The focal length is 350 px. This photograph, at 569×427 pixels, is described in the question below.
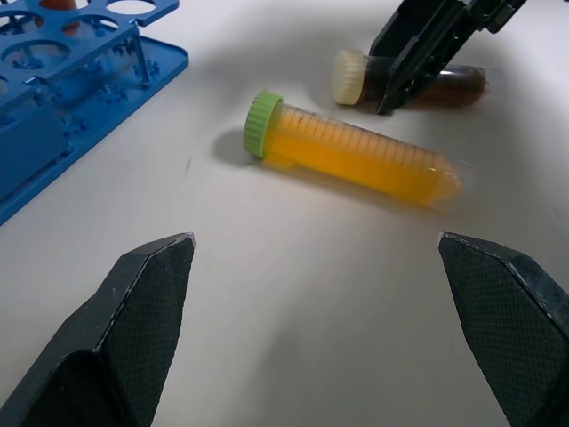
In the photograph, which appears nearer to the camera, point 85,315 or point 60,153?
point 85,315

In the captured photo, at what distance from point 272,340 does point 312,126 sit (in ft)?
0.350

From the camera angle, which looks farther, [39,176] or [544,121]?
[544,121]

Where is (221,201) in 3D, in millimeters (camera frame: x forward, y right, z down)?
(174, -30, -7)

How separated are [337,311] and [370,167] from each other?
2.92 inches

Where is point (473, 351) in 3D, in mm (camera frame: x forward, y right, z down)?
(84, 46, 33)

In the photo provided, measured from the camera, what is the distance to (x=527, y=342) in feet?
0.211

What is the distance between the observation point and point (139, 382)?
65 mm

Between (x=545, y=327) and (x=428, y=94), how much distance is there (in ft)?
0.666

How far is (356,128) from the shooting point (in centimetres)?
18.3

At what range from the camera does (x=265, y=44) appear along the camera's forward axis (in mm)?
279

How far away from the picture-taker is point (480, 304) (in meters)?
0.080

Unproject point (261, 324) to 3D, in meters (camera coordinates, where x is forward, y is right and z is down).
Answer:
(0.134, -0.008, 0.041)

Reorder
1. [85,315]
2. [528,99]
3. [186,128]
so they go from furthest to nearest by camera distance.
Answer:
1. [528,99]
2. [186,128]
3. [85,315]

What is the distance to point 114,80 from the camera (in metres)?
0.220

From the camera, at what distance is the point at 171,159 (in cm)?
19.0

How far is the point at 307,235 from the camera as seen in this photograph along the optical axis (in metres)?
0.164

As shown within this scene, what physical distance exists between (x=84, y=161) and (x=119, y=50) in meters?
0.095

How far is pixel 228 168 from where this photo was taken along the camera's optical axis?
0.620ft

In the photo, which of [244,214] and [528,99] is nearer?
[244,214]

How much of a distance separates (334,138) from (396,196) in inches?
1.72

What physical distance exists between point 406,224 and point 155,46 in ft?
0.714

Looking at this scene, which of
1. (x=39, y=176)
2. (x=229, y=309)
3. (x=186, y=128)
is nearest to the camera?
(x=229, y=309)
